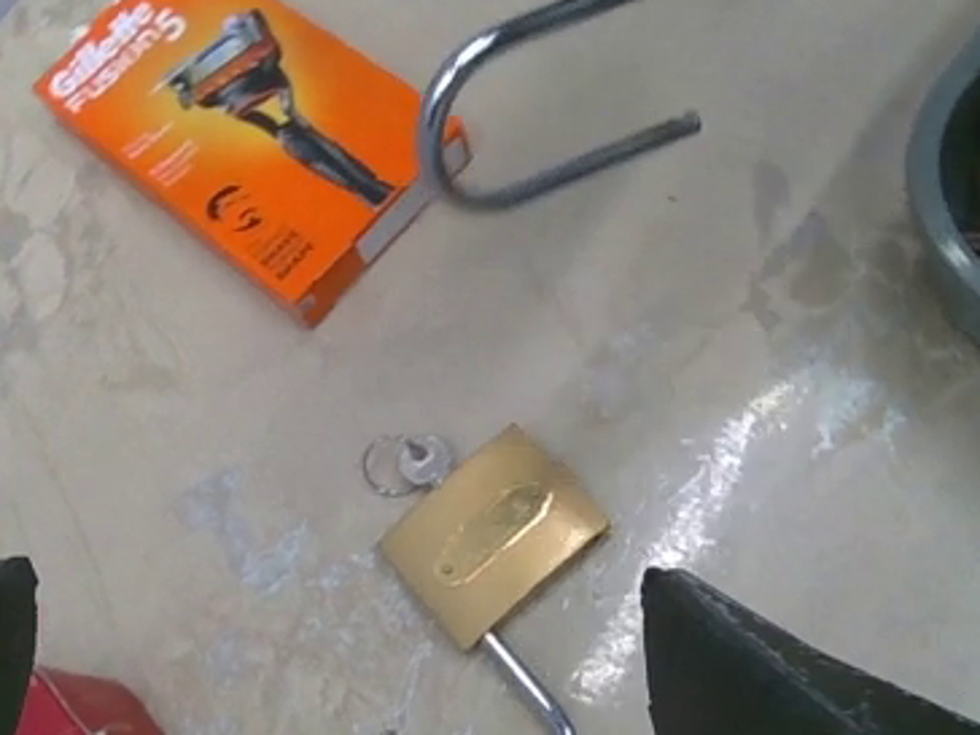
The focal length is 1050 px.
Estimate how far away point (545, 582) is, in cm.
35.7
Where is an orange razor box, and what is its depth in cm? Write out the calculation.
Position in the image: (235, 109)
Opposite edges: (172, 215), (324, 29)
Apparent size = √((324 − 172)² + (215 − 29)²) = 240 px
Actual size ≈ 10.2 cm
Depth = focal length × actual size / apparent size = 1050 × 10.2 / 240 = 44.6 cm
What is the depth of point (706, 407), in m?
0.37
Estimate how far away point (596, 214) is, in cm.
40.8
